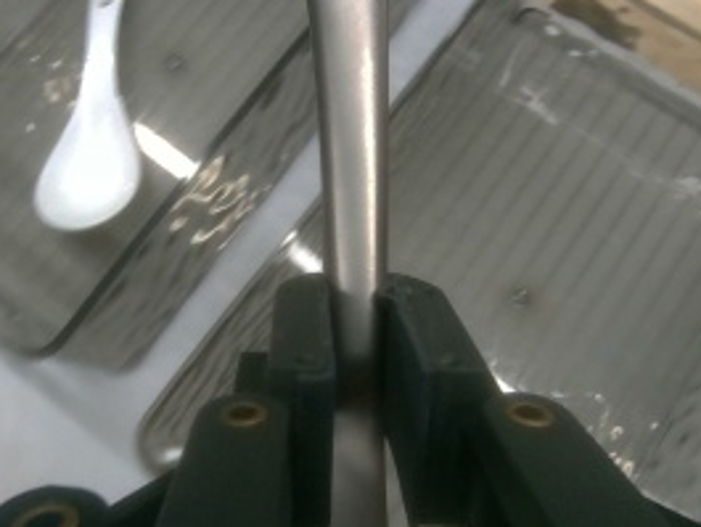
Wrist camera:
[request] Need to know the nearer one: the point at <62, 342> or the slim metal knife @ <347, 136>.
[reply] the slim metal knife @ <347, 136>
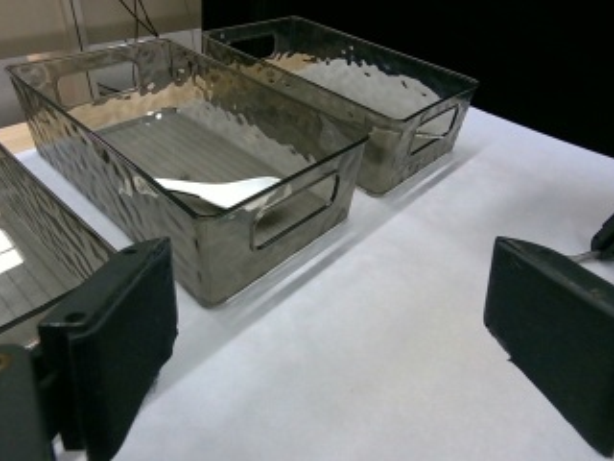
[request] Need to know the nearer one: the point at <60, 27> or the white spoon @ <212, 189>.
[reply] the white spoon @ <212, 189>
